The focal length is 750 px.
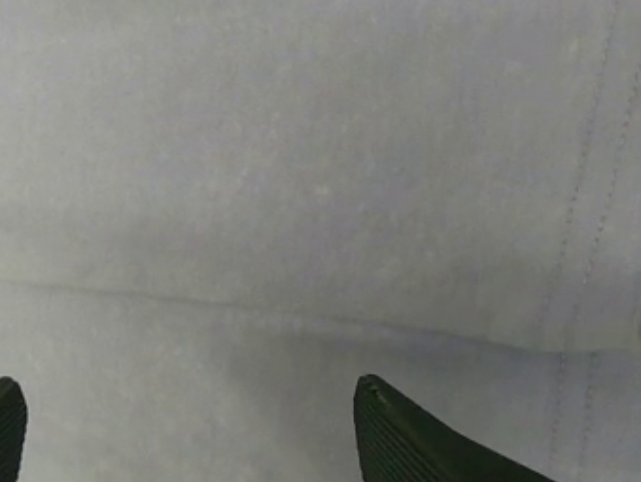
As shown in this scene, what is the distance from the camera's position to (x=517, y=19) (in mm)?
168

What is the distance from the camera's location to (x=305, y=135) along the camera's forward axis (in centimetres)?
18.4

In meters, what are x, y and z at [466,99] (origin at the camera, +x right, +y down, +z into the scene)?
(0.031, -0.031, 0.172)

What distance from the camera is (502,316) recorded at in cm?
17.5

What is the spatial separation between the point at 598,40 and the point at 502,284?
0.054 meters

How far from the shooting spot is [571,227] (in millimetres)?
169

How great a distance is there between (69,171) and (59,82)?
0.025 meters

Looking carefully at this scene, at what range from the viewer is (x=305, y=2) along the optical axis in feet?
0.592

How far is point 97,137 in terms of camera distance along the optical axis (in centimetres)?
20.0

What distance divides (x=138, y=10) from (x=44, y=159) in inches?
1.96

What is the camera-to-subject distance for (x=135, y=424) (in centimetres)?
20.7

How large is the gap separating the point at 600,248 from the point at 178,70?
0.356 ft

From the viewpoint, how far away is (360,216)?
0.181 meters

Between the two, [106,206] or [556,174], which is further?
[106,206]

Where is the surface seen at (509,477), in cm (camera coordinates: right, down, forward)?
(2.3, 3.0, 9.5)

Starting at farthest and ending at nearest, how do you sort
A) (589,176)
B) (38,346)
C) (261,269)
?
(38,346) > (261,269) > (589,176)

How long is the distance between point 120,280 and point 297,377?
57mm

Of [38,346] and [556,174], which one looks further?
[38,346]

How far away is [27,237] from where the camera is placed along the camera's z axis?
20.9 centimetres

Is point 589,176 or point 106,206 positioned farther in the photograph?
point 106,206

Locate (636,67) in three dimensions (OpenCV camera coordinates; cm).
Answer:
(6.3, -3.5, 16.2)

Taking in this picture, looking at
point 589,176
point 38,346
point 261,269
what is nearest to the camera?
point 589,176
